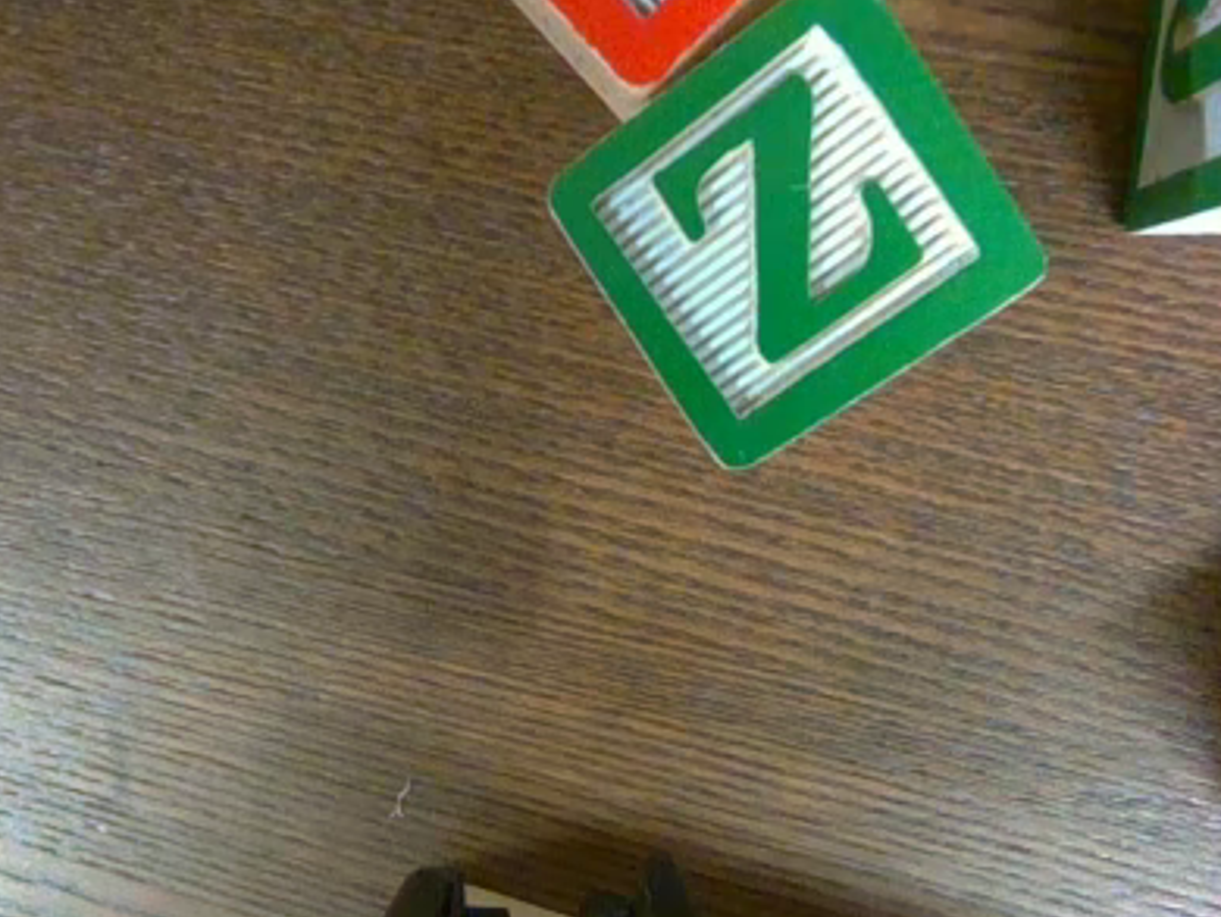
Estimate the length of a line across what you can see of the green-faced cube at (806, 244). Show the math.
Physical size ≈ 2.9 cm
Opposite edges: (696, 74), (891, 376)
Size in the image = √((891 − 696)² + (376 − 74)²) = 359 px
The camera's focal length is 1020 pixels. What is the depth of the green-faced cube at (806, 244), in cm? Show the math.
Depth = focal length × physical size ÷ size in the image = 1020 × 2.9 ÷ 359 = 8.2 cm
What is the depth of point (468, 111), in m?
0.117
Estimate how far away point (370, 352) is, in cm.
12.5
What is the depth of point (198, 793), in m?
0.144
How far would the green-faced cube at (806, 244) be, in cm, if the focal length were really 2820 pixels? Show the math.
Depth = focal length × physical size ÷ size in the image = 2820 × 2.9 ÷ 359 = 22.8 cm
